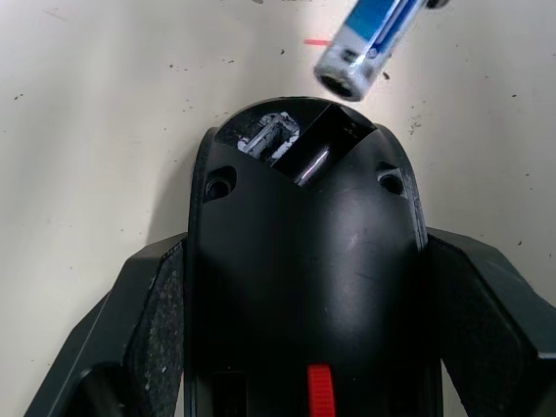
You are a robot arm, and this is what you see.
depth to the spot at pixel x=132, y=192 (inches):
4.6
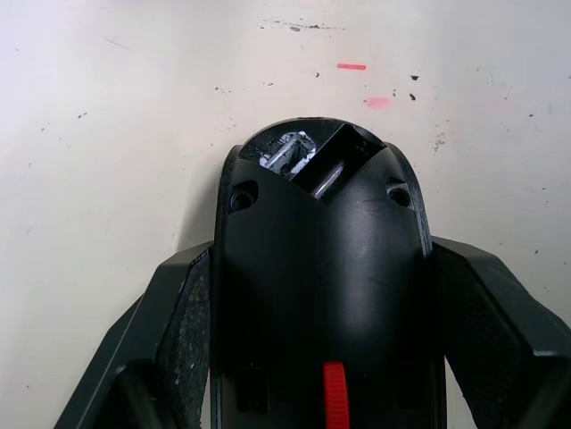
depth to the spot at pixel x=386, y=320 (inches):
3.1
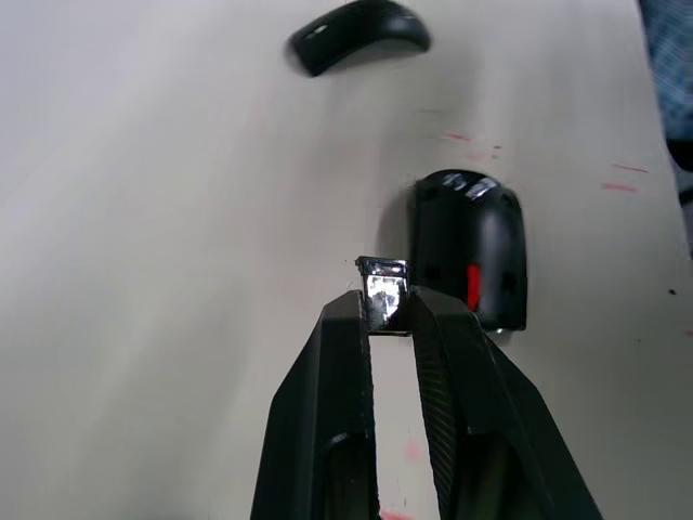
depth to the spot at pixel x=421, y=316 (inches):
3.4
